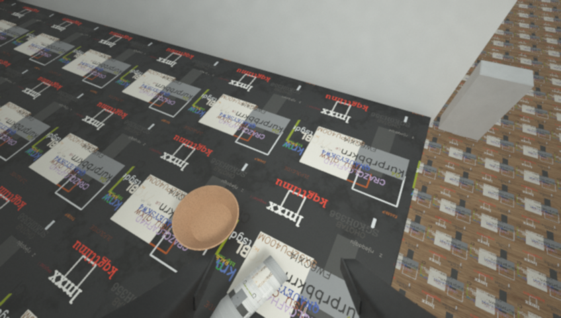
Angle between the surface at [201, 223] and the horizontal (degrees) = 0
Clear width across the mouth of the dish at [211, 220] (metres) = 0.109
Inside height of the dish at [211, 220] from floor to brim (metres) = 0.033
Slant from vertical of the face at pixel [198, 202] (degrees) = 28
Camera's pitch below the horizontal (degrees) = 56
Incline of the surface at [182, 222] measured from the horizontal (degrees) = 62
